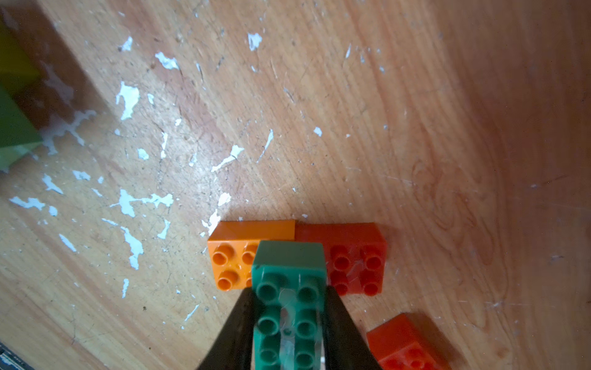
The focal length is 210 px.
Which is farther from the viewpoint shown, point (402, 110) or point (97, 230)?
point (97, 230)

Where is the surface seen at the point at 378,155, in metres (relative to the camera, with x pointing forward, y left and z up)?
(0.112, -0.048, 0.013)

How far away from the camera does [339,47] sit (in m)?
0.098

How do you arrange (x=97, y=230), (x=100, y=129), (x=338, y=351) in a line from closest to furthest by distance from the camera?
1. (x=338, y=351)
2. (x=100, y=129)
3. (x=97, y=230)

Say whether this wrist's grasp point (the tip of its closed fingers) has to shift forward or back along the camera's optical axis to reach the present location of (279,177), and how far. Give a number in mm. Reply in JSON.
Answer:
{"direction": "forward", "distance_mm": 24}

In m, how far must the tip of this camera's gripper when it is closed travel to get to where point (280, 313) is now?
0.017

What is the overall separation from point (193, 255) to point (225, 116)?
0.292 feet

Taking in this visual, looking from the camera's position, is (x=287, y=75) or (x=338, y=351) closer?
(x=338, y=351)

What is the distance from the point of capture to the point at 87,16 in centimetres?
10.0

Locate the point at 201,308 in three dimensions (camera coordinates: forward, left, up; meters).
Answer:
(0.155, 0.065, -0.088)

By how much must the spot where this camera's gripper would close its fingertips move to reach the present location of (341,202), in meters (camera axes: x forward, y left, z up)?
(0.027, -0.030, 0.039)

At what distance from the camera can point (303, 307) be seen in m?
0.079

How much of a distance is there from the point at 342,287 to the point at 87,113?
0.166m

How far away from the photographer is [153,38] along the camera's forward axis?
0.101 metres

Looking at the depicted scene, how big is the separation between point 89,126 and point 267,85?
0.338 feet

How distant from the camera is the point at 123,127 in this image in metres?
0.115

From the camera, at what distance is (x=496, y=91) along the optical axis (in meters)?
0.100

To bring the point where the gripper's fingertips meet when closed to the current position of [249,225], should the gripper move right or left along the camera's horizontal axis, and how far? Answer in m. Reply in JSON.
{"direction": "left", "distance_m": 0.025}

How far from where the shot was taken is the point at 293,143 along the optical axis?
0.113 meters

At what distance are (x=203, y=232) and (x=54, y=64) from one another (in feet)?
0.371

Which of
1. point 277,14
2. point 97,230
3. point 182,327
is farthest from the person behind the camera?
point 182,327

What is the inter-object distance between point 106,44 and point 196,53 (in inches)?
1.80

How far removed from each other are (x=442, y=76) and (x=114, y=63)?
16.3cm

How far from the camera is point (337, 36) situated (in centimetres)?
9.7

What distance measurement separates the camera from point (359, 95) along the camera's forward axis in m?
0.104

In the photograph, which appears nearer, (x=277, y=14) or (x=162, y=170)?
(x=277, y=14)

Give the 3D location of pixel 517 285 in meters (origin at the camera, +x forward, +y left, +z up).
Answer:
(0.133, -0.147, -0.063)
